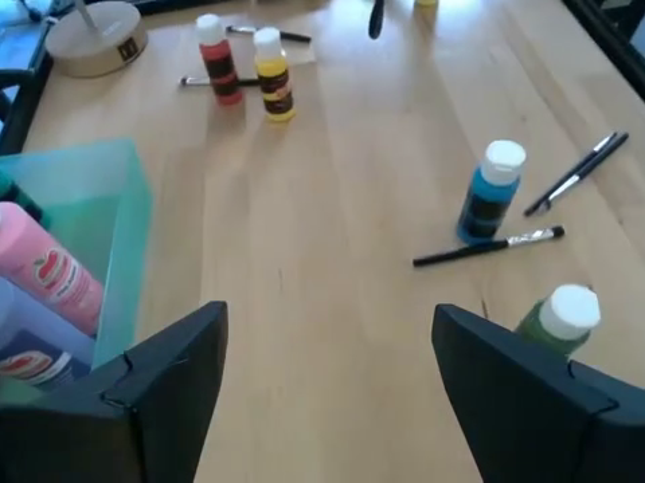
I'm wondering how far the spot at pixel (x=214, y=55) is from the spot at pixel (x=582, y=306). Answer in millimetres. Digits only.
423

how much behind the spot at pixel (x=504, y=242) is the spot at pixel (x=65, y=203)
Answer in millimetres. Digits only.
66

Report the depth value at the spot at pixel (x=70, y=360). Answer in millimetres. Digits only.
290

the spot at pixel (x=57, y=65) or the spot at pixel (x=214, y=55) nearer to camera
spot at pixel (x=214, y=55)

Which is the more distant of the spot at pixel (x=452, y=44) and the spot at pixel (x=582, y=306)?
spot at pixel (x=452, y=44)

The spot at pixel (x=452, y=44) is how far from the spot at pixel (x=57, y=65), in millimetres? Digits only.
541

